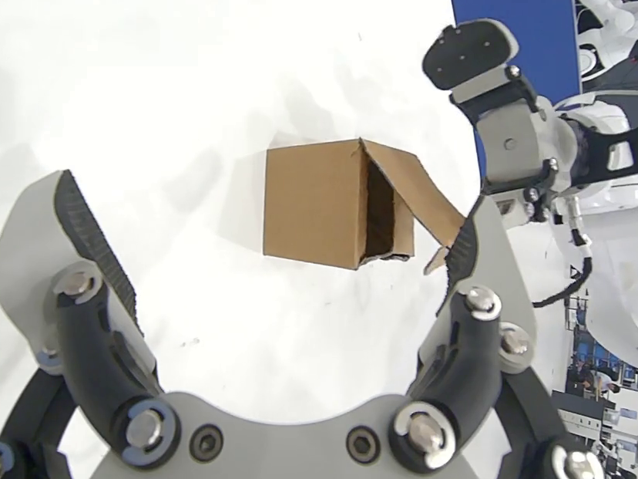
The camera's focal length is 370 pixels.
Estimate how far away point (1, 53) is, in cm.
15.7
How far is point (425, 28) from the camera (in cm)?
48.5
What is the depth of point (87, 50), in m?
0.183
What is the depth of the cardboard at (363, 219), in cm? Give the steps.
Physical size ≈ 7.9 cm
Edges: (362, 264), (365, 141)
Apparent size = √((365 − 362)² + (264 − 141)²) = 123 px
Distance = focal length × physical size / apparent size = 370 × 7.9 / 123 = 23.8 cm
